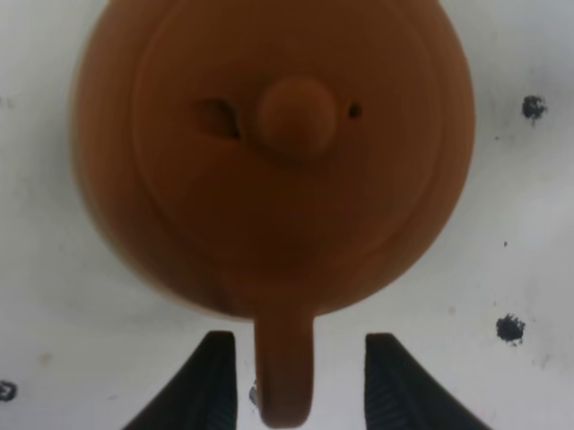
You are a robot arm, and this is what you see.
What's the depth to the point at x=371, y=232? 10.3 cm
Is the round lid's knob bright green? No, the knob is brown.
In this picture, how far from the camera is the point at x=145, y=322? 16.3 cm
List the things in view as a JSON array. ["brown teapot", "black gripper fingers", "white surface with dark spots"]
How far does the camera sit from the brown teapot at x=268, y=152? 9.4 cm
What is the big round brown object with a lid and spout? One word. Teapot
